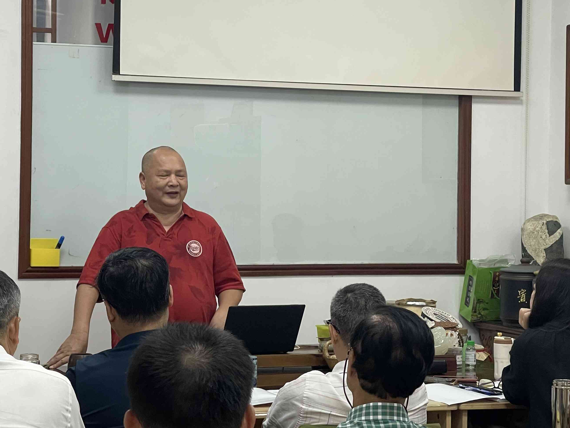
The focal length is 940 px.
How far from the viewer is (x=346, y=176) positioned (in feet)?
16.5

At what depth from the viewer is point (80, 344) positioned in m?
3.78

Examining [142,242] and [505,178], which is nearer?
[142,242]

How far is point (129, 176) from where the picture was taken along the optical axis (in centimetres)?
469

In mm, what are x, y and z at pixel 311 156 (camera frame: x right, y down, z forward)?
(141, -305, 4961)

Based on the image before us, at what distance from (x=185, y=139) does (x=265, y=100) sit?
0.47m

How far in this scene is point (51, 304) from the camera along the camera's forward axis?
4.57 meters

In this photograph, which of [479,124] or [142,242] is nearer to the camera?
[142,242]

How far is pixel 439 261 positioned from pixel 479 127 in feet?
2.54

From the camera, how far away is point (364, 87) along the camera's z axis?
495 cm

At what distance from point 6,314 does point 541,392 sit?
1.91 m

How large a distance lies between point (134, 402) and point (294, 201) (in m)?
3.62

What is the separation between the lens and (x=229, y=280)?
13.9 feet

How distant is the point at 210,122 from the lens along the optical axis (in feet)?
15.7

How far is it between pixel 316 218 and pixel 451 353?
1.09 meters

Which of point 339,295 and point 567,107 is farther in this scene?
point 567,107

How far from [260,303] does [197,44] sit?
4.45ft

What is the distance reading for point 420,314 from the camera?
14.1 ft

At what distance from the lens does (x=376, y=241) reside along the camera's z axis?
16.7 feet

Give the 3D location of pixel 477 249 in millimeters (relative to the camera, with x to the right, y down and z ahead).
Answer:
(1071, 198, 5237)

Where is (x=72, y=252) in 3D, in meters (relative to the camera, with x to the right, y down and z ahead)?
(-1.05, 0.19, 4.62)

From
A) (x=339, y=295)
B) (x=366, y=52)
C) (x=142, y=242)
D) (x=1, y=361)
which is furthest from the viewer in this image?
(x=366, y=52)

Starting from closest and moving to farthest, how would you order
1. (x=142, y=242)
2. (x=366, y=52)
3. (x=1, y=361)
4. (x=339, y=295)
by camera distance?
(x=1, y=361)
(x=339, y=295)
(x=142, y=242)
(x=366, y=52)
